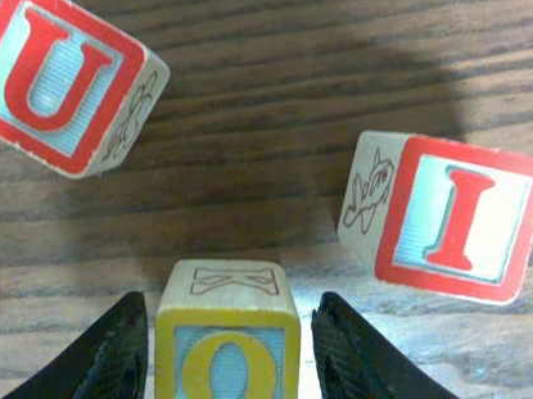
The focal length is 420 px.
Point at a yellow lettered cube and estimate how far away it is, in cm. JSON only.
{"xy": [227, 323], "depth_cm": 8.3}
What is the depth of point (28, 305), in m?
0.12
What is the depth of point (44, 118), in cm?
8.1
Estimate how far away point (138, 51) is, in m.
0.08
